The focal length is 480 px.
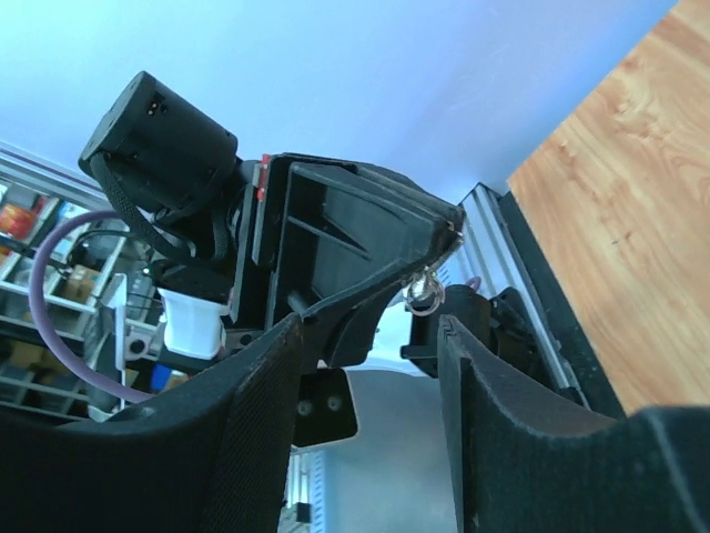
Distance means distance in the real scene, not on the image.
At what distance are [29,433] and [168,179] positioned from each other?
0.761 feet

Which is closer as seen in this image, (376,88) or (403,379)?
(376,88)

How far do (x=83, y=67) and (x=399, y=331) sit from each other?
0.486 m

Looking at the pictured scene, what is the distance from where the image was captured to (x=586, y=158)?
542 millimetres

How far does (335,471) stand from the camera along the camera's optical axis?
0.757 meters

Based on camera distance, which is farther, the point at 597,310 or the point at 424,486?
the point at 424,486

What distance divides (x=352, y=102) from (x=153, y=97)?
0.415 meters

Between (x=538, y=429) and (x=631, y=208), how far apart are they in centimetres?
48.5

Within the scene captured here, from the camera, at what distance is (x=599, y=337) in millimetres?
441

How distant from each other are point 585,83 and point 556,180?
15.2 cm

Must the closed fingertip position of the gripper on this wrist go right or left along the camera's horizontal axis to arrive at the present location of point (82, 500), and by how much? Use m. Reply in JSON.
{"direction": "left", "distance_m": 0.033}

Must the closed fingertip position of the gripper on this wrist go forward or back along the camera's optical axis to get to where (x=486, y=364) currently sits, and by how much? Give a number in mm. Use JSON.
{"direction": "back", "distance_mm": 50}

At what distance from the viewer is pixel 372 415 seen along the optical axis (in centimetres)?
72.7

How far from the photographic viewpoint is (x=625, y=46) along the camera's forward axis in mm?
575

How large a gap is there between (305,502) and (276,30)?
696 millimetres

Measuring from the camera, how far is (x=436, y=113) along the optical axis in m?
0.637

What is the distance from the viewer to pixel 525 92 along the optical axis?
61.8 cm

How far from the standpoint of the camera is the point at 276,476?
0.372 ft

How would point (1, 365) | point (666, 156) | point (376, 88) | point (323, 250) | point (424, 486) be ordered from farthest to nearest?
point (1, 365) → point (376, 88) → point (424, 486) → point (666, 156) → point (323, 250)

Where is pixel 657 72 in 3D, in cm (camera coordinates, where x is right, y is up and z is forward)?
(33.4, 21.4, 49.7)

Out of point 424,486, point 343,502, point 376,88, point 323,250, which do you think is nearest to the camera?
point 323,250

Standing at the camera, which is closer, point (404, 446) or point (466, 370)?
point (466, 370)

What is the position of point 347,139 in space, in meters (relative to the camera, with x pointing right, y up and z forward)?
(-0.008, 0.175, 0.660)

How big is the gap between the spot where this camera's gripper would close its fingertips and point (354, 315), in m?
0.066

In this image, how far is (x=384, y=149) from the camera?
2.209 ft

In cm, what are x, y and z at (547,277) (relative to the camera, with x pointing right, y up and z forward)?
(22.7, -1.2, 54.5)

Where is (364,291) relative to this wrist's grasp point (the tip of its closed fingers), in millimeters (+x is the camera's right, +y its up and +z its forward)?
(-2, 9, 30)
